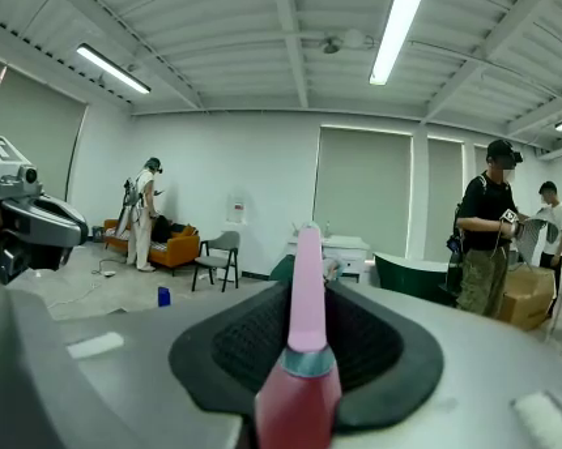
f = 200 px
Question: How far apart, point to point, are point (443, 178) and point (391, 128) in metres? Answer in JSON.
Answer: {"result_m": 1.26}

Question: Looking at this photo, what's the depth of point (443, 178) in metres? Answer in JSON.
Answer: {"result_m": 2.60}

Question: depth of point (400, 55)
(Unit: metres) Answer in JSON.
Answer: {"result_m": 1.39}

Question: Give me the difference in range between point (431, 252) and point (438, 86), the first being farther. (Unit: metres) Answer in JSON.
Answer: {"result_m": 1.10}

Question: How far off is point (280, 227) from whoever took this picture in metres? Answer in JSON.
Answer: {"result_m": 3.16}

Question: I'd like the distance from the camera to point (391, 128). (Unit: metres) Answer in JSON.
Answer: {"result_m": 2.66}

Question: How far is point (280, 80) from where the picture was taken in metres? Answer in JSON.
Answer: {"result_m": 2.30}

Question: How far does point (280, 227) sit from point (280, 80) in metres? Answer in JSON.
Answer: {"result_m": 2.23}

